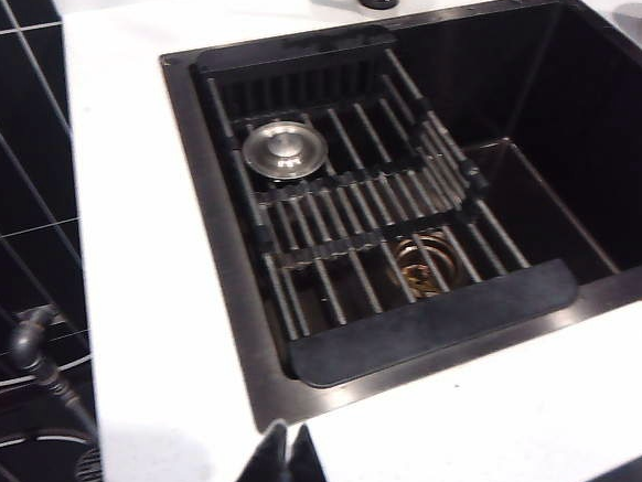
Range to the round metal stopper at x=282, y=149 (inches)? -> 20.3 in.
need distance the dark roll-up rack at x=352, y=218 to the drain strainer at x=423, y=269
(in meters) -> 0.087 m.
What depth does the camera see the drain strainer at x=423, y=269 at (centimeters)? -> 49.1 cm.
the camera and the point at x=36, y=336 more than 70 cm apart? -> Yes.
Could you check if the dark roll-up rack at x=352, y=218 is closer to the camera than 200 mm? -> No.
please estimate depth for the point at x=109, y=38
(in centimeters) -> 54.7 cm.
